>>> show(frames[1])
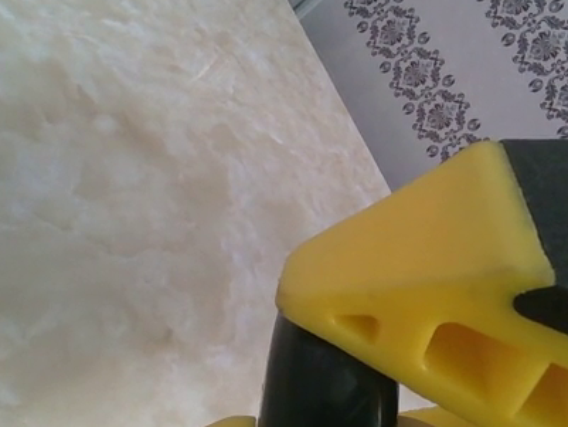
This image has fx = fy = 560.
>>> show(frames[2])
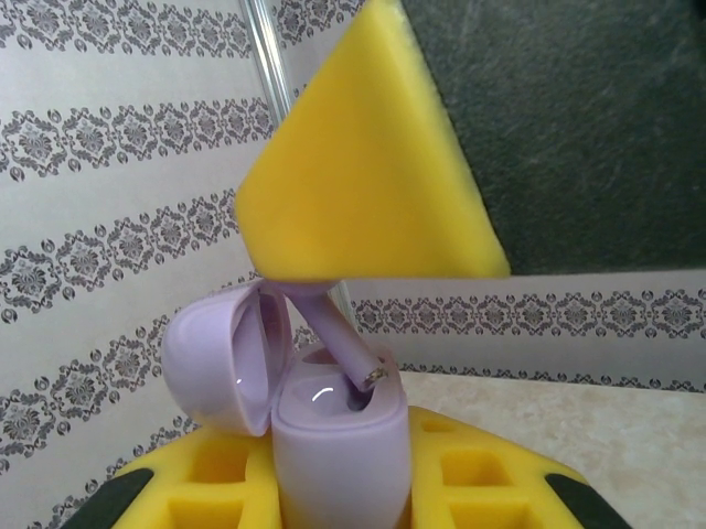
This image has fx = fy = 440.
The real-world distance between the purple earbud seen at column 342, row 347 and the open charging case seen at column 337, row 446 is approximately 0.8 inches.
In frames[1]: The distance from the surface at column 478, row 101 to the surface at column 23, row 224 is 20.4 inches.
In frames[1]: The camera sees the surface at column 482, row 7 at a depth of 24.4 inches.
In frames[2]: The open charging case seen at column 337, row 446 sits 2.2 inches from the camera.
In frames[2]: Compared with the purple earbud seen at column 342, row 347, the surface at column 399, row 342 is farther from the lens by 29.5 inches.
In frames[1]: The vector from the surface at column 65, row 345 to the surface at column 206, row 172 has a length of 6.6 inches.
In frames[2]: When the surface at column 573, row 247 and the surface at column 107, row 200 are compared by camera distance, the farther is the surface at column 107, row 200.
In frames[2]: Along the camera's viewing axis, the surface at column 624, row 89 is 1.8 inches out.
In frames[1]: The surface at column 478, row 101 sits 24.7 inches from the camera.
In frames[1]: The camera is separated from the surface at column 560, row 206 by 2.7 inches.
